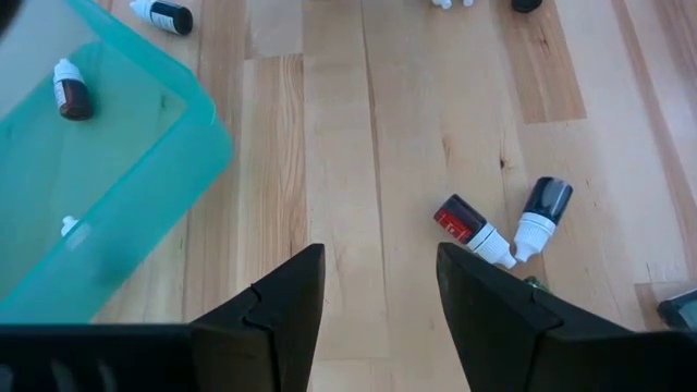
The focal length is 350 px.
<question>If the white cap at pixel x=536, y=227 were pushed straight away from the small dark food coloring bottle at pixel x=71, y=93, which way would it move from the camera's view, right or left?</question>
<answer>right</answer>
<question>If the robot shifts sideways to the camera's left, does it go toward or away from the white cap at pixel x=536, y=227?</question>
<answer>away from</answer>
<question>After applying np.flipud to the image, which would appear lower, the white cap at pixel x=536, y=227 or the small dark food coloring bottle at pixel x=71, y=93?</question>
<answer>the small dark food coloring bottle</answer>
